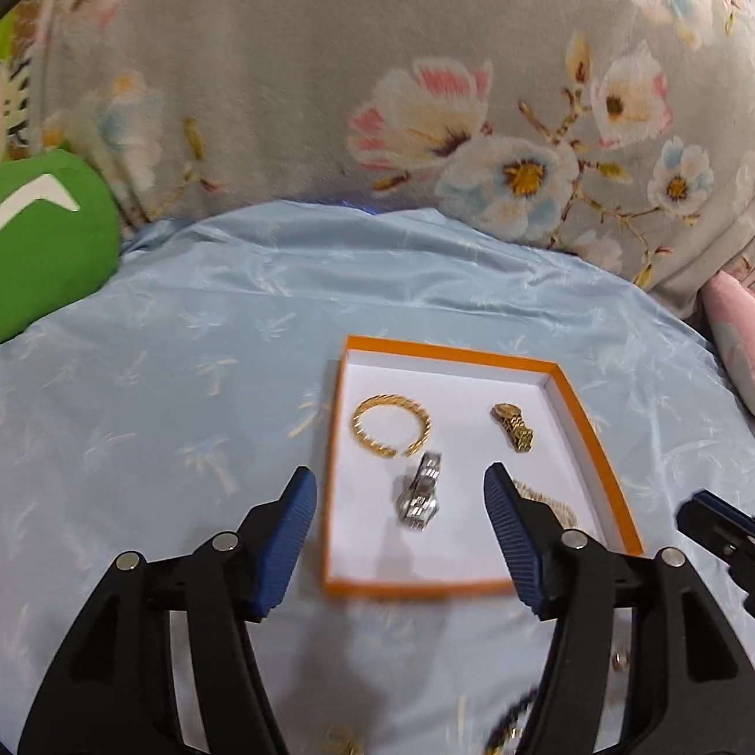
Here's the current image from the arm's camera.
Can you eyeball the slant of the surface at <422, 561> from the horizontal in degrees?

1

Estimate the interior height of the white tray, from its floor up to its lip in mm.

25

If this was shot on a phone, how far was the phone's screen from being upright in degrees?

40

